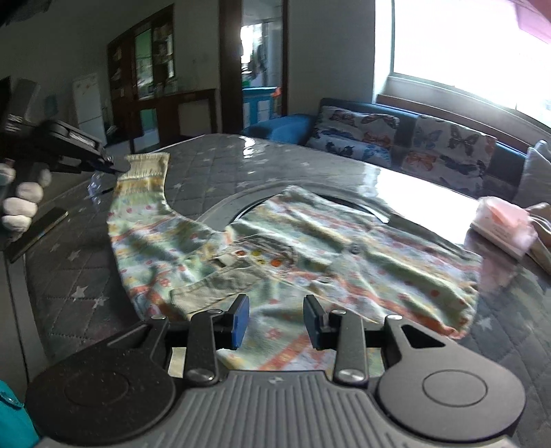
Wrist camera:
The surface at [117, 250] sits 11 inches from the camera.
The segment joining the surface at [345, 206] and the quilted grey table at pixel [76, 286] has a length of 16 inches.
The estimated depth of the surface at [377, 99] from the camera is 71 inches.
